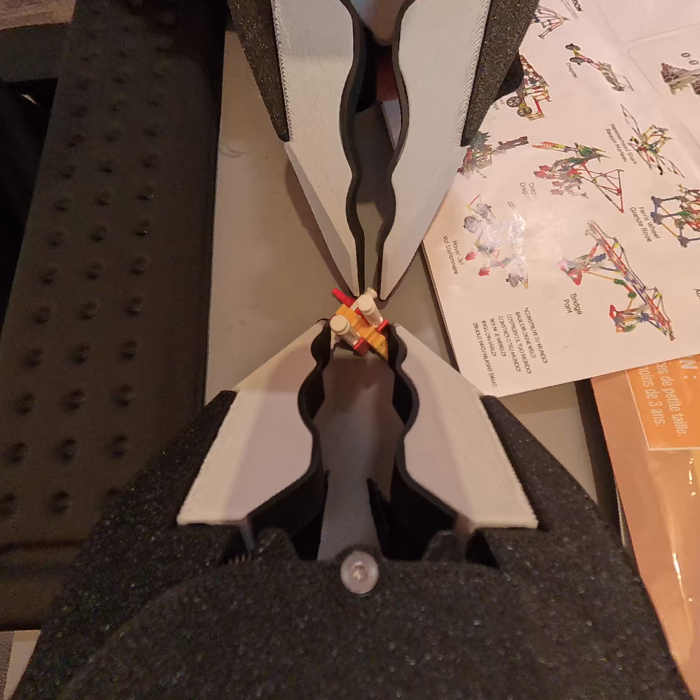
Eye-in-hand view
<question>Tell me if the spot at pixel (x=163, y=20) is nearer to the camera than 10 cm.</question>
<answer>No.</answer>
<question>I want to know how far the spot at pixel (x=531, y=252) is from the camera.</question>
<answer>15.3 cm.</answer>
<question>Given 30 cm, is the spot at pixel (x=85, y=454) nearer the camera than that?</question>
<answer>Yes.</answer>
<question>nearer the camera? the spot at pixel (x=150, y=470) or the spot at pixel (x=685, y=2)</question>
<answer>The spot at pixel (x=150, y=470).</answer>
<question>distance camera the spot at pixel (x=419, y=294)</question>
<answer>16.8 cm.</answer>
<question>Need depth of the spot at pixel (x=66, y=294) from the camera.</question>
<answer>17.0 cm.</answer>
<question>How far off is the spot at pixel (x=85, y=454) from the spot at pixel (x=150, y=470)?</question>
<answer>10.4 cm.</answer>
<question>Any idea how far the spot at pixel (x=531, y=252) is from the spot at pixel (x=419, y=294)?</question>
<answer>5.4 cm.</answer>
